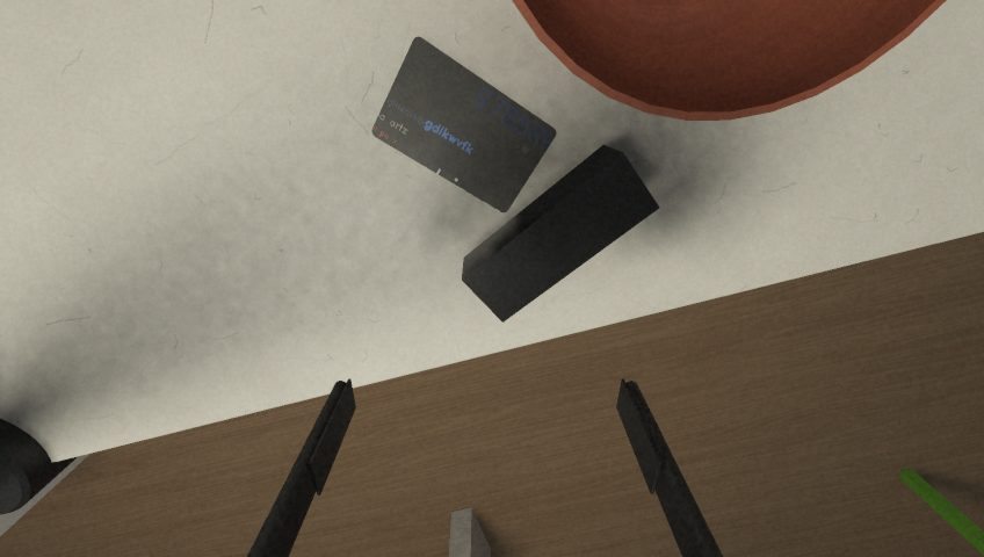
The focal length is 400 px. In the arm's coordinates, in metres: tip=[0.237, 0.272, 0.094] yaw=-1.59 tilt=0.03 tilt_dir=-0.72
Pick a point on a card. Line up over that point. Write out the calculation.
Card: pixel (461, 127)
Going straight down, the gripper lands at: (483, 282)
Gap right in the image ~ -0.012 m
Gap up in the image ~ 0.093 m
Image right, in the arm's axes = (cos(yaw), sin(yaw)) = (cos(-1.59), sin(-1.59)) = (-0.019, -1.000)
Image up, in the arm's axes = (-sin(yaw), cos(yaw)) = (1.000, -0.019)
Move = gap right * image right + gap up * image up = -0.012 * (-0.019, -1.000) + 0.093 * (1.000, -0.019) = (0.093, 0.010) m
Goal = tip + move = (0.237, 0.272) + (0.093, 0.010) = (0.330, 0.282) m
Distance to move = sqrt(0.093**2 + 0.010**2) = 0.094 m
Already lined up (within 0.02 m)? 0.094 >= 0.02, so no
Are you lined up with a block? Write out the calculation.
Block: pixel (558, 232)
Going straight down, the gripper lands at: (483, 282)
Gap right in the image ~ 0.038 m
Gap up in the image ~ 0.044 m
Image right, in the arm's axes = (cos(yaw), sin(yaw)) = (cos(-1.59), sin(-1.59)) = (-0.019, -1.000)
Image up, in the arm's axes = (-sin(yaw), cos(yaw)) = (1.000, -0.019)
Move = gap right * image right + gap up * image up = 0.038 * (-0.019, -1.000) + 0.044 * (1.000, -0.019) = (0.043, -0.039) m
Goal = tip + move = (0.237, 0.272) + (0.043, -0.039) = (0.280, 0.233) m
Distance to move = sqrt(0.043**2 + (-0.039)**2) = 0.058 m
Lined up (within 0.02 m)? 0.058 >= 0.02, so no
